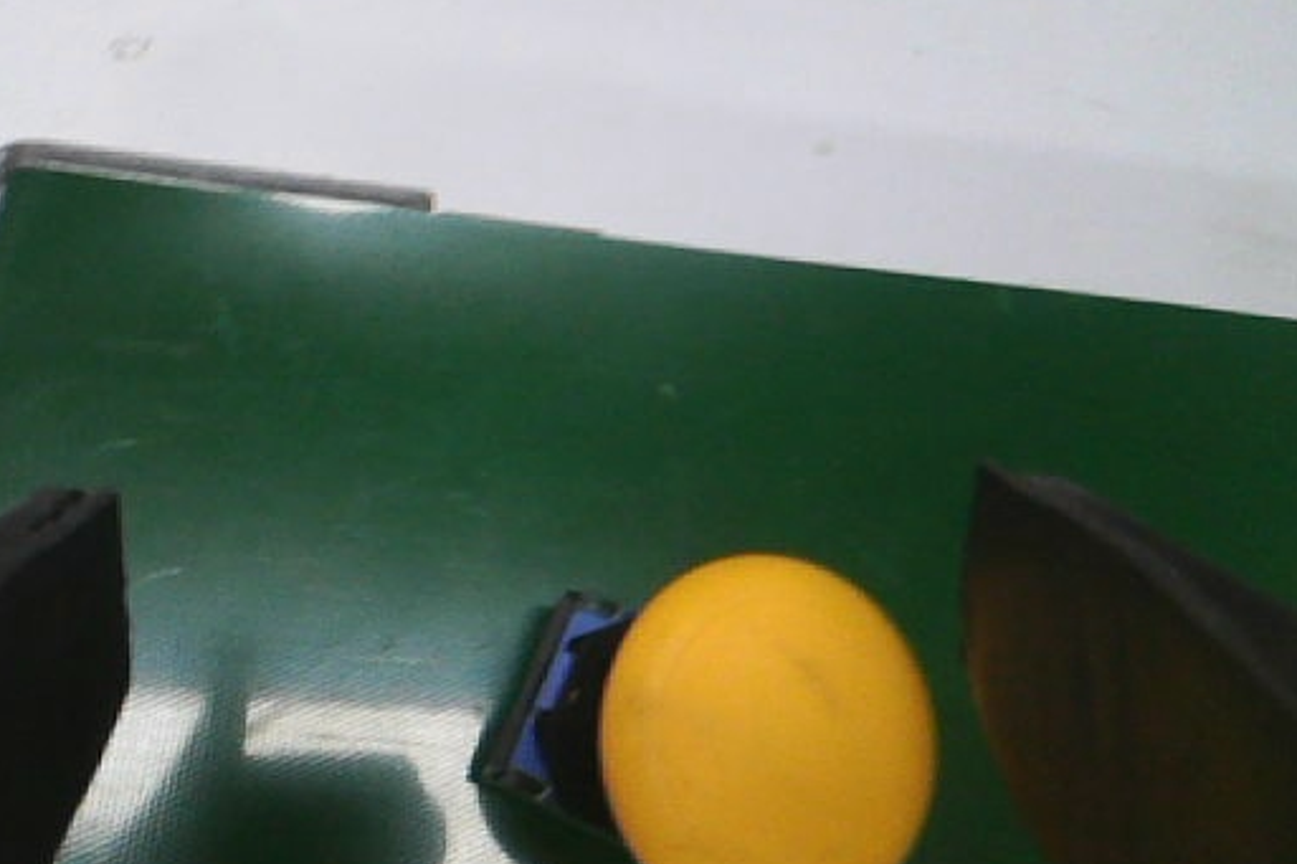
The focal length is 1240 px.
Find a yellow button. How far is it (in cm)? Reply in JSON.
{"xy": [768, 743], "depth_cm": 13.0}
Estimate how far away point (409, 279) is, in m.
0.225
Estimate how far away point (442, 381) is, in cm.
22.0
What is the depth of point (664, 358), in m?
0.226
